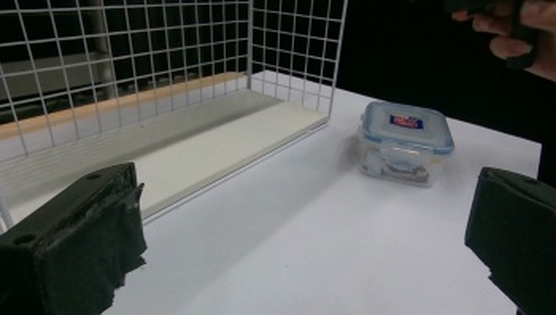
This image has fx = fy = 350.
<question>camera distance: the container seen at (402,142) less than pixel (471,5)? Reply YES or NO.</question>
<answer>NO</answer>
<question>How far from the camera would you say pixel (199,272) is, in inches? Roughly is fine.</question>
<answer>around 10 inches</answer>
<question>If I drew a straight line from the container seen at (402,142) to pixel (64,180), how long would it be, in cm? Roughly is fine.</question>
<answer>around 32 centimeters</answer>
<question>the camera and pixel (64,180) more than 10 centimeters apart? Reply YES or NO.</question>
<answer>YES</answer>
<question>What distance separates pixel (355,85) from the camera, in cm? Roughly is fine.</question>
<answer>around 81 centimeters</answer>
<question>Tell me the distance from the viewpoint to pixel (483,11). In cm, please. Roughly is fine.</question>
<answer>around 34 centimeters</answer>
